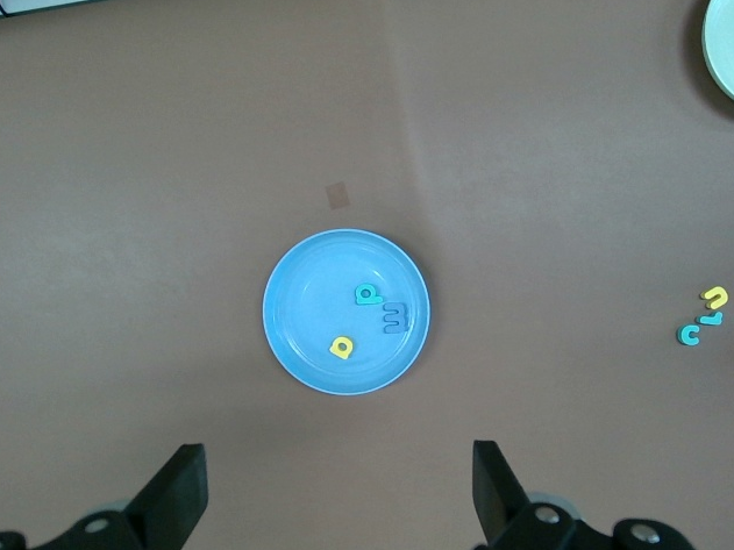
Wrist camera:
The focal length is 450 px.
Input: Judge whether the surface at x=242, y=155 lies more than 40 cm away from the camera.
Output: yes
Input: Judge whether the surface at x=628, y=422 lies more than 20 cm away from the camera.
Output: yes
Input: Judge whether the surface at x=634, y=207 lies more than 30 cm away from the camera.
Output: yes
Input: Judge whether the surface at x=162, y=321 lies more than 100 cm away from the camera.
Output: no
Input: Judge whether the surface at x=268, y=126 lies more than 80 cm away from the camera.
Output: no
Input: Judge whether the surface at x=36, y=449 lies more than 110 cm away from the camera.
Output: no
